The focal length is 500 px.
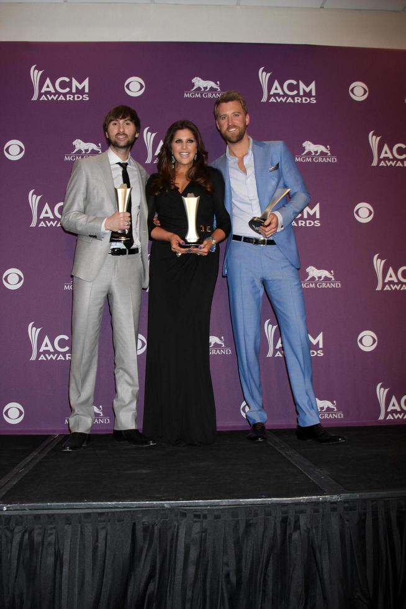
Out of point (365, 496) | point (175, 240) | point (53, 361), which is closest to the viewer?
point (365, 496)

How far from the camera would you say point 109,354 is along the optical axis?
3.51 meters

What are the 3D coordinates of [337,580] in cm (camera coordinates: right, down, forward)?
(50, 102, 184)

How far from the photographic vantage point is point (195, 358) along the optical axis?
2.89m

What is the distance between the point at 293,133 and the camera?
3709 mm

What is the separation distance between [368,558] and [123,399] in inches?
59.3

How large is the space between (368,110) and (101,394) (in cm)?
289

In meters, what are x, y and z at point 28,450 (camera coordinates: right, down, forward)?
(-0.98, 0.81, 2.78)

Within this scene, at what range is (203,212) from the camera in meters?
2.93

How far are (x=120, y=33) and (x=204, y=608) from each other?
371 centimetres

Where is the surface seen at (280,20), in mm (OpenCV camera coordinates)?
(596, -2190, 3832)

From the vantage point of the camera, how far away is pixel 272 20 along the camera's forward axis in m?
3.82

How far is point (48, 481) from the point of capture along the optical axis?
82.7 inches

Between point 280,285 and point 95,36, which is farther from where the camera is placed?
point 95,36

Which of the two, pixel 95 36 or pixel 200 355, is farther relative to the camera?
pixel 95 36

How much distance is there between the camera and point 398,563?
1.90 meters

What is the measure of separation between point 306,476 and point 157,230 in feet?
5.19

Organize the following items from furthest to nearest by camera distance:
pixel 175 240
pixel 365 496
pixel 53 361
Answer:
1. pixel 53 361
2. pixel 175 240
3. pixel 365 496

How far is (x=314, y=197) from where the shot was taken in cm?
369

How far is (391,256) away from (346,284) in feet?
1.34

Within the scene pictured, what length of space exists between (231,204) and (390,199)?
1408mm

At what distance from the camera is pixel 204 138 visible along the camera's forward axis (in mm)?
3635

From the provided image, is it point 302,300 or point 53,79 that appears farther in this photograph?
point 53,79
